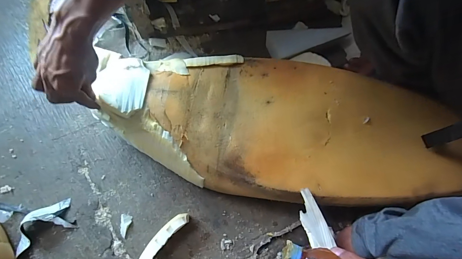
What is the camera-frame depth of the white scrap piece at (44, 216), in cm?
54.9
